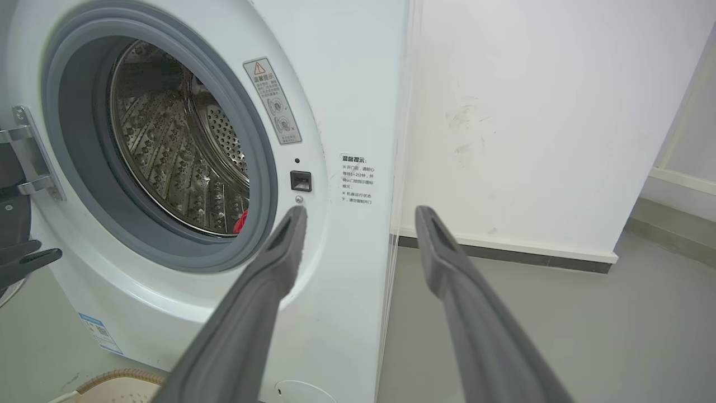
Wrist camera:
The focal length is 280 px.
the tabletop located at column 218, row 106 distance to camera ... Tabletop not found
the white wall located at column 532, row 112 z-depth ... 28.5 in
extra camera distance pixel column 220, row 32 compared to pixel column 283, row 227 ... 5.8 in
